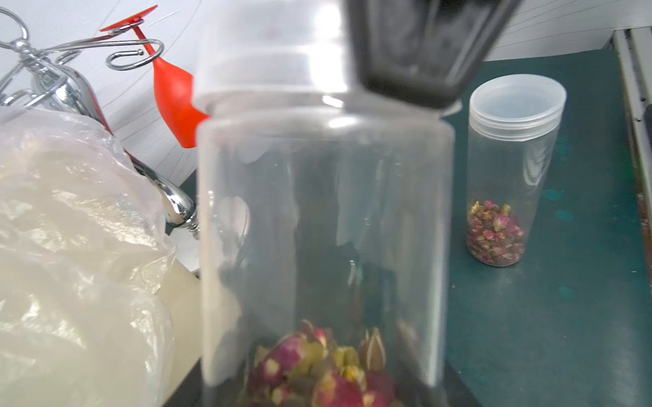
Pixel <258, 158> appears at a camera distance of 8 centimetres.
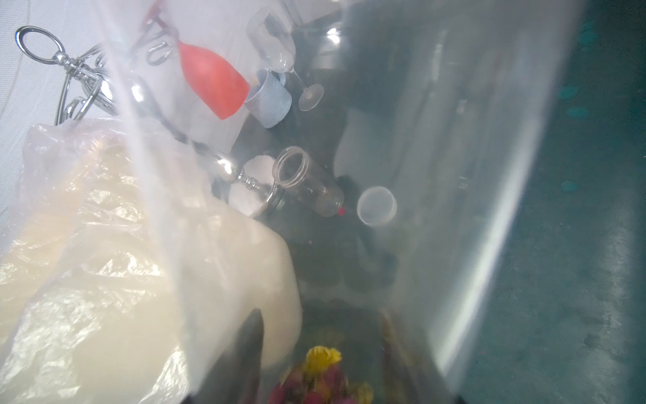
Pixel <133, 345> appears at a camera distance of 11 centimetres.
